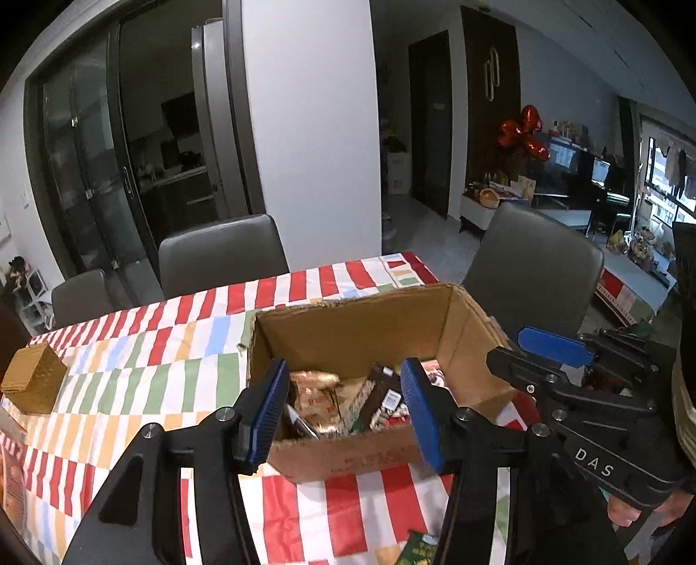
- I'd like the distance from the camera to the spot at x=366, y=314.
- 295 mm.
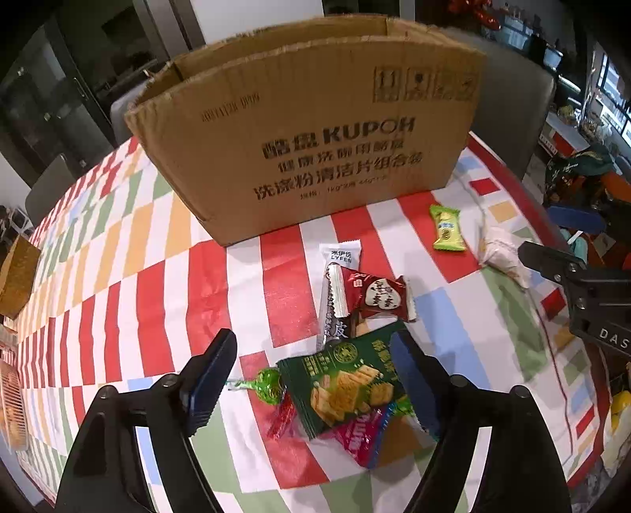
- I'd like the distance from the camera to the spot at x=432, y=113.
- 125 mm.
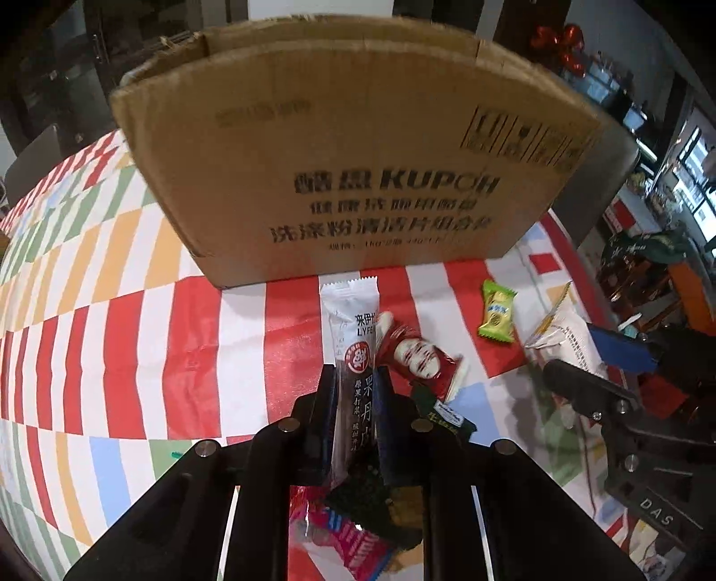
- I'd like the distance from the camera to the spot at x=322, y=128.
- 84 mm.
